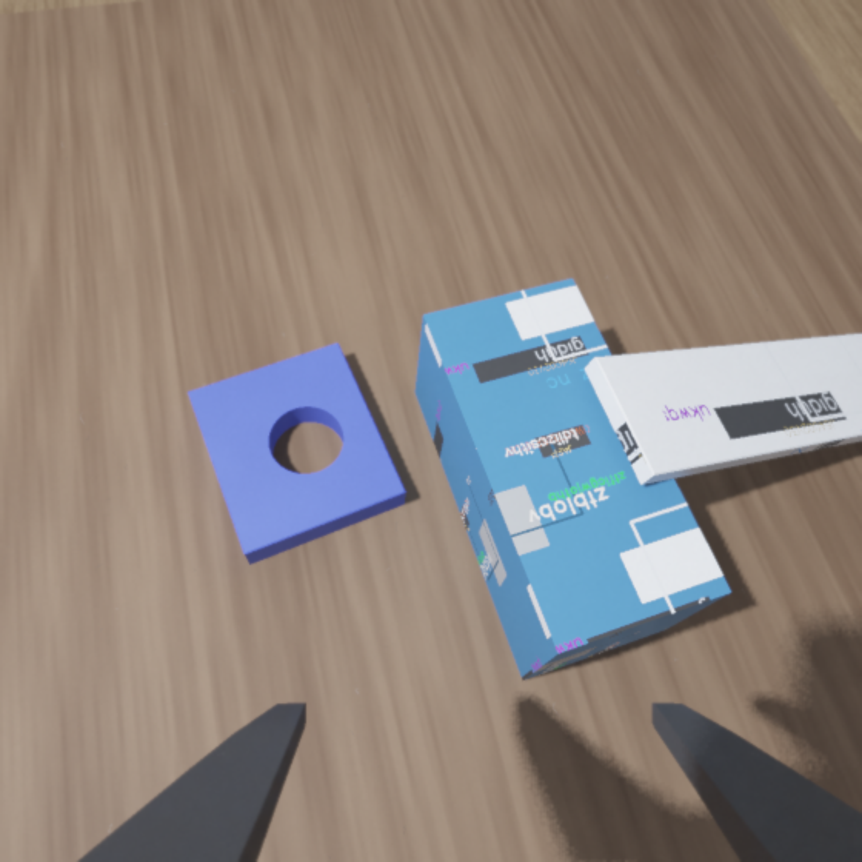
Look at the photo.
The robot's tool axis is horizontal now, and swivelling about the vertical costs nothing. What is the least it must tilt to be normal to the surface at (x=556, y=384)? 90 deg.
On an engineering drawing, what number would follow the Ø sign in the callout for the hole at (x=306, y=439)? 0.030 metres.
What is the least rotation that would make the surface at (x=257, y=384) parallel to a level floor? 0 deg.
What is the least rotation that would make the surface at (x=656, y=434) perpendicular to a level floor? 72 deg.
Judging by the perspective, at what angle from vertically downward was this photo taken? 26 deg.
